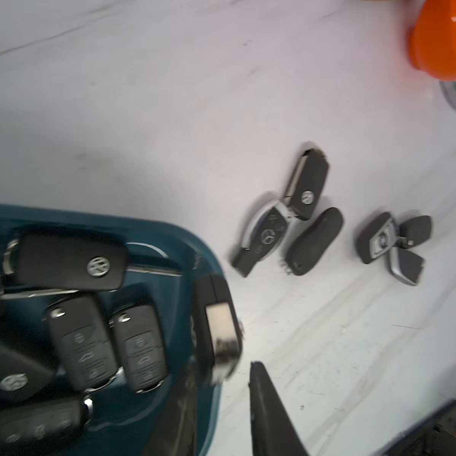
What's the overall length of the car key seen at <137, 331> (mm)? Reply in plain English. My estimate is 64mm.
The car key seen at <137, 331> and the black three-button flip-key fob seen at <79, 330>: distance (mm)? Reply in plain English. 38mm
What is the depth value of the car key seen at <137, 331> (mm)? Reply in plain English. Approximately 183mm.
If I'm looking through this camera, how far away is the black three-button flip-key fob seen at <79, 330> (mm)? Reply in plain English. 165mm or so.
